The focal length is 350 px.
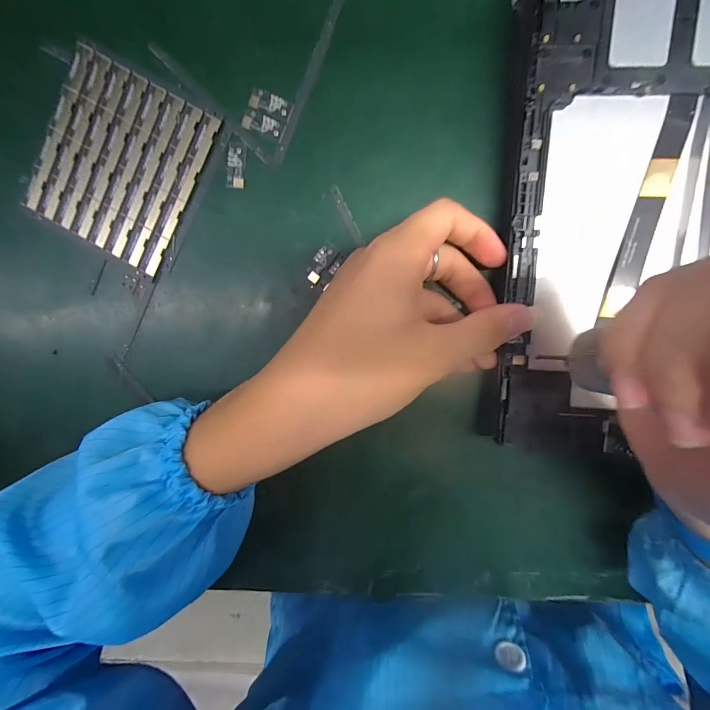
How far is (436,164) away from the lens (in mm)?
209

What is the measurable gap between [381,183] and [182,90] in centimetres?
12.9

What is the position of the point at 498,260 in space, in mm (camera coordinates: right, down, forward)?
(79, -52, 194)

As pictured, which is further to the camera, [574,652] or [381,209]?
[574,652]

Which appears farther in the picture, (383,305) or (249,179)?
(249,179)

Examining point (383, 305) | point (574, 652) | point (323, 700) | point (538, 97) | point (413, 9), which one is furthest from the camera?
point (574, 652)

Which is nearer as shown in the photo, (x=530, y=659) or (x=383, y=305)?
(x=383, y=305)

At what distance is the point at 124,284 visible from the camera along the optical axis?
228 mm

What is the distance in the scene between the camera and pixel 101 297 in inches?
9.03

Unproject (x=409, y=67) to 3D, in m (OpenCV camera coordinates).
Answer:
(0.031, -0.164, 0.202)

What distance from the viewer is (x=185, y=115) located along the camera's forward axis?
210mm

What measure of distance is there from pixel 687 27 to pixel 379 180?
16.0cm

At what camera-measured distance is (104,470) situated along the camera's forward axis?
0.492 feet

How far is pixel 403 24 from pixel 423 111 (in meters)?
0.047

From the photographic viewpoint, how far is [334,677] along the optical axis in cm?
24.0

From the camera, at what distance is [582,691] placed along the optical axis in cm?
22.3

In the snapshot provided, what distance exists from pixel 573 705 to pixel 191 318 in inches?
13.23

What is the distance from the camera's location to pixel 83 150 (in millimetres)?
218

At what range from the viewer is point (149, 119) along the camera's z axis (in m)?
0.213

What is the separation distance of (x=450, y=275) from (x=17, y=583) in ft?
0.850

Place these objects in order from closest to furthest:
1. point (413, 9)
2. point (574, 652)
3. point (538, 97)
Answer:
1. point (538, 97)
2. point (413, 9)
3. point (574, 652)

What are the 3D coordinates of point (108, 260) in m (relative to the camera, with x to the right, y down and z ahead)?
(-0.156, -0.060, 0.225)

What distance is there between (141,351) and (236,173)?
130mm
